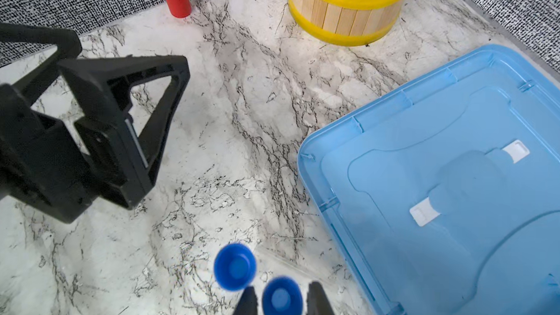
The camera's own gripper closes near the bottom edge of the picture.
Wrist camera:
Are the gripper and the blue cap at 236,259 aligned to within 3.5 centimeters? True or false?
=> True.
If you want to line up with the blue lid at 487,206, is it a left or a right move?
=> Right.
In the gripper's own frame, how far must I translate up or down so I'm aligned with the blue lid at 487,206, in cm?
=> 8.0 centimeters down.
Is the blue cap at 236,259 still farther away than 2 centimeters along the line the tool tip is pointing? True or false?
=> False.
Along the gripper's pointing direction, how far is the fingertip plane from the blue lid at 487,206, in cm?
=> 15.3 centimeters.
